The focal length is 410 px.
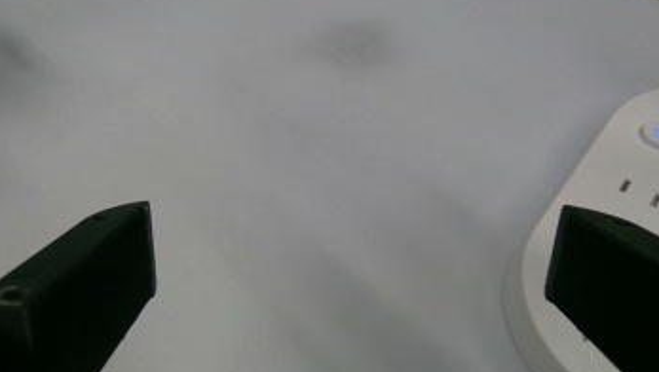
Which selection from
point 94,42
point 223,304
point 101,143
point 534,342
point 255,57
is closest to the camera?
point 534,342

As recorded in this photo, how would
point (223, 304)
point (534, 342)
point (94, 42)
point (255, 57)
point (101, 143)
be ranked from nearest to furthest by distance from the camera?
point (534, 342), point (223, 304), point (101, 143), point (255, 57), point (94, 42)

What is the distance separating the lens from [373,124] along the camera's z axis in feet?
0.88

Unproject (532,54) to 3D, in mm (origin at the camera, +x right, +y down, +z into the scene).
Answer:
(138, -90, 288)

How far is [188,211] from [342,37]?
6.88 inches

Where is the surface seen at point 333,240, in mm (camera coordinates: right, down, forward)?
(2, 30, 229)

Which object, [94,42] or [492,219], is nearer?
[492,219]

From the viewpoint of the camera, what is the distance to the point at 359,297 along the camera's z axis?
211 mm

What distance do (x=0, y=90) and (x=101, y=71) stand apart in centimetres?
8.6

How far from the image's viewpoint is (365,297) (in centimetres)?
21.1

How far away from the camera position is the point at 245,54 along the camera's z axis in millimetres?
315

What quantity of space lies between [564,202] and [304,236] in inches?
5.09

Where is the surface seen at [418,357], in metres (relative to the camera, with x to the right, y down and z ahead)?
(0.041, 0.080, 0.194)

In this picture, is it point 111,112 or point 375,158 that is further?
point 111,112

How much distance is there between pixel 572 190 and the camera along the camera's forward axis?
199 millimetres

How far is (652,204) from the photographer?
0.19 metres

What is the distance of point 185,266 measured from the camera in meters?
0.23

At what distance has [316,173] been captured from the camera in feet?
0.83

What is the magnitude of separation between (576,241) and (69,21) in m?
0.43

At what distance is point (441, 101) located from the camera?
273mm

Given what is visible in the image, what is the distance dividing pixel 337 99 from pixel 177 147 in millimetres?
113

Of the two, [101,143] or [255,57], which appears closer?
[101,143]

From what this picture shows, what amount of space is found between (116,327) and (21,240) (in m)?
0.23
